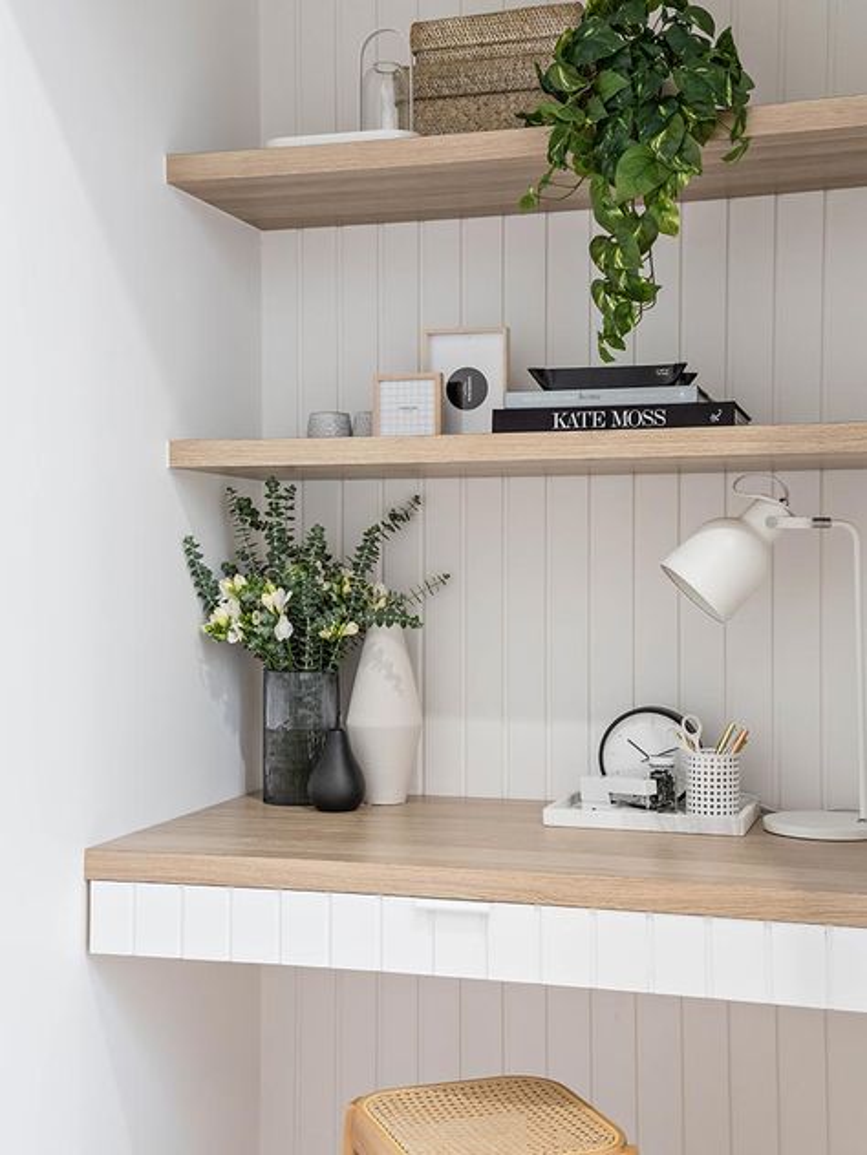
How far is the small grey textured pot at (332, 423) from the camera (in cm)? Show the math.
Opposite edges: (306, 424), (351, 424)
Physical size ≈ 7.3 cm
Apparent size = 351 − 306 = 45 px
Focal length ≈ 1450 px
Distance = focal length × physical size / apparent size = 1450 × 7.3 / 45 = 235.2 cm
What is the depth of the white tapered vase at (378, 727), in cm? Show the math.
Opposite edges: (383, 627), (383, 805)
Physical size ≈ 29.1 cm
Apparent size = 805 − 627 = 178 px
Distance = focal length × physical size / apparent size = 1450 × 29.1 / 178 = 237.1 cm
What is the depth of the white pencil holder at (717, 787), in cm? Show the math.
Opposite edges: (711, 749), (711, 818)
Physical size ≈ 10.3 cm
Apparent size = 818 − 749 = 69 px
Distance = focal length × physical size / apparent size = 1450 × 10.3 / 69 = 216.4 cm
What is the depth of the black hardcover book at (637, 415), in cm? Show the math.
Opposite edges: (491, 421), (746, 413)
Physical size ≈ 36.7 cm
Apparent size = √((746 − 491)² + (421 − 413)²) = 255 px
Distance = focal length × physical size / apparent size = 1450 × 36.7 / 255 = 208.7 cm
